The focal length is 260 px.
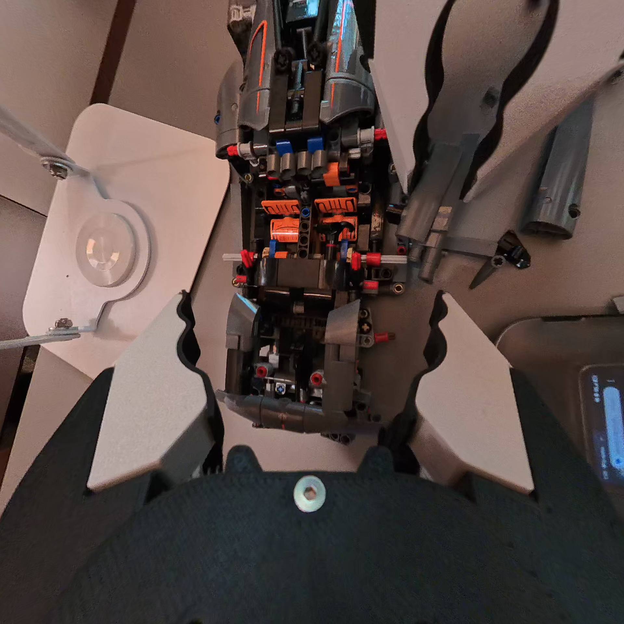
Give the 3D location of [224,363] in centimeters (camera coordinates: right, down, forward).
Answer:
(-6.9, 4.0, 20.7)

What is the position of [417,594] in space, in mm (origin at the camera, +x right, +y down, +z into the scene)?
(15, 41, 38)

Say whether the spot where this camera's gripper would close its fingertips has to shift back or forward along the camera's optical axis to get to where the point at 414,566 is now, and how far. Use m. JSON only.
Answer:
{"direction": "back", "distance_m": 0.111}

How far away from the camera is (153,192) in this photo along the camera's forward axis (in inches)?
8.46

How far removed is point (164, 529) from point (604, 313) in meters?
0.217

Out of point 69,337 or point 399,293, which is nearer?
point 399,293

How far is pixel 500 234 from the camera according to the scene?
0.519ft

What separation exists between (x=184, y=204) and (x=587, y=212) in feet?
0.869

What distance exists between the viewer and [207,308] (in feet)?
0.688

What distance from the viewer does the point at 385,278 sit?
0.157 m

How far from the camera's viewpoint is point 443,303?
0.369ft

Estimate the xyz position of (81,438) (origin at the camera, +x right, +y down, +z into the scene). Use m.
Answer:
(-0.055, 0.030, 0.062)

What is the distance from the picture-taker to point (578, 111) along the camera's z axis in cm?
14.3

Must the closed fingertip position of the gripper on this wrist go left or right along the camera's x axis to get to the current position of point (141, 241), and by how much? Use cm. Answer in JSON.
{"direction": "left", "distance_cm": 13.9}

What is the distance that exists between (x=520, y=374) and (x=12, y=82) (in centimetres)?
46.7

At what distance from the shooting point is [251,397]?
0.142 metres

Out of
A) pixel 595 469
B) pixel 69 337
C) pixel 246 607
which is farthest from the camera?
pixel 69 337

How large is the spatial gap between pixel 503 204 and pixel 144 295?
268mm

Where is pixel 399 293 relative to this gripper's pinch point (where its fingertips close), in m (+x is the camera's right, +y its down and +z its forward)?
(0.054, 0.004, 0.010)

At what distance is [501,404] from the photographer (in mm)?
70

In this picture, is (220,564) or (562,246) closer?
(220,564)

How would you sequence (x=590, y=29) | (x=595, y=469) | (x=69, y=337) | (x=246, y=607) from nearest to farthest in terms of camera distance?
(x=246, y=607) < (x=590, y=29) < (x=595, y=469) < (x=69, y=337)

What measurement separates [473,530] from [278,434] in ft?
0.557

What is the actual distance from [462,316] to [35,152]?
1.013 feet

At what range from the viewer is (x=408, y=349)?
0.172m

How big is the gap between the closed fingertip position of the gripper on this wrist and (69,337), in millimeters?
208
